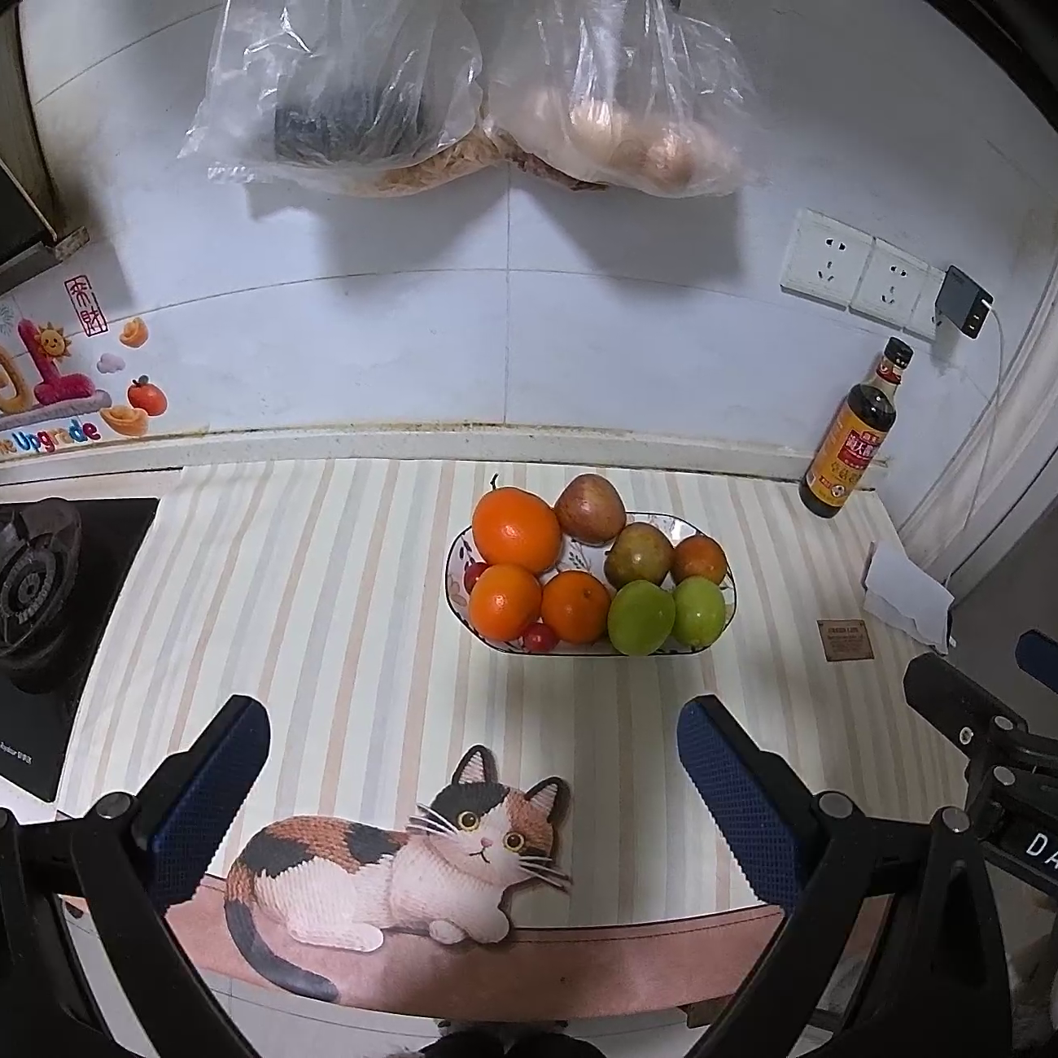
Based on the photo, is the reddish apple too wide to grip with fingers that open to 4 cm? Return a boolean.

True

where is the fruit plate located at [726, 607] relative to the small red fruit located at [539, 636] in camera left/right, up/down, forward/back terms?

Right by 17.1 cm, then up by 2.0 cm, then back by 0.6 cm

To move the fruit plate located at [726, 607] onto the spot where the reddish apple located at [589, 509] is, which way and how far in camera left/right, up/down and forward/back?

Left by 12.0 cm, then up by 8.8 cm, then forward by 4.0 cm

